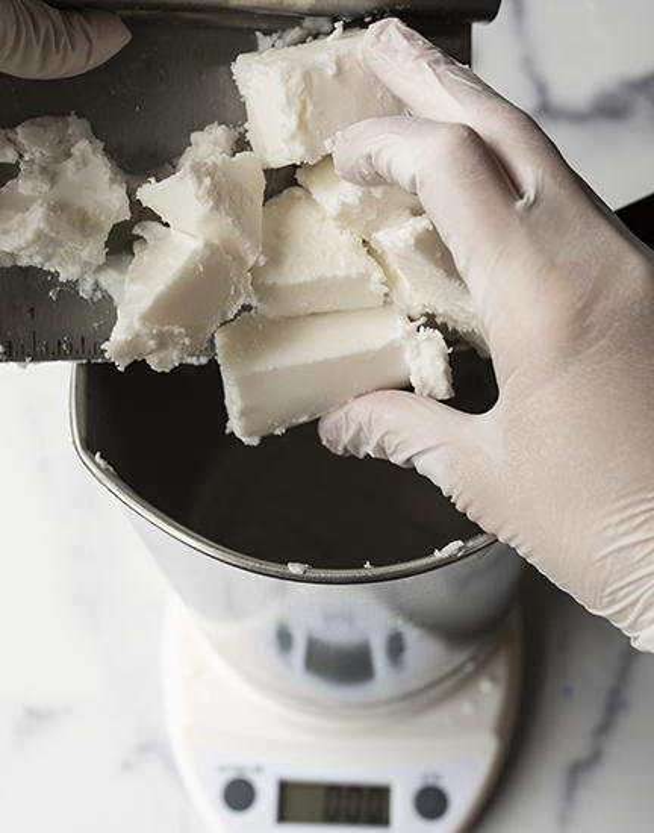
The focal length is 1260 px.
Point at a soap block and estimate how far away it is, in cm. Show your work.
Position in the image: (318, 365)
Edge pixels: (224, 380), (445, 347)
Size in pixels = sqrt((445 - 224)^2 + (380 - 347)^2) = 223 px
Actual size: about 6.5 cm
Distance = focal length * actual size / size in pixels = 1260 * 6.5 / 223 = 36.7 cm
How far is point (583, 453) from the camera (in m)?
0.32
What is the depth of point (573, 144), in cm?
47.0
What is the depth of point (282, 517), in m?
0.45
